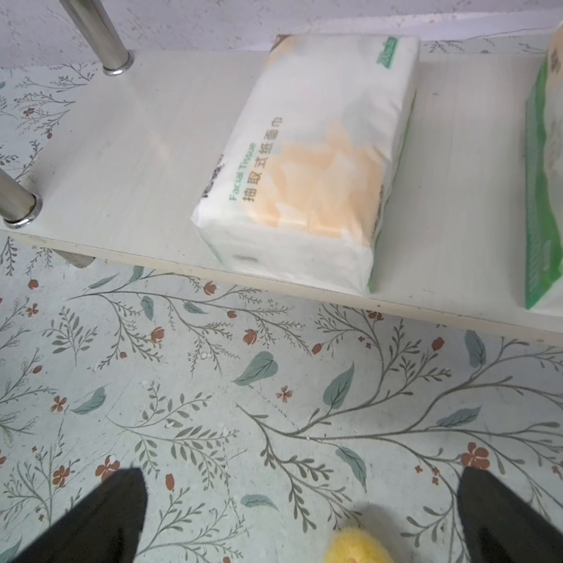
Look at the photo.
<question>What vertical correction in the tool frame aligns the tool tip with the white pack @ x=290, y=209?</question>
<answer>up by 0.054 m</answer>
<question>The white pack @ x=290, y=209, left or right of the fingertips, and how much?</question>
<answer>left by 0.006 m</answer>
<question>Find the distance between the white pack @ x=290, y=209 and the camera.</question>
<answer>about 0.148 m</answer>
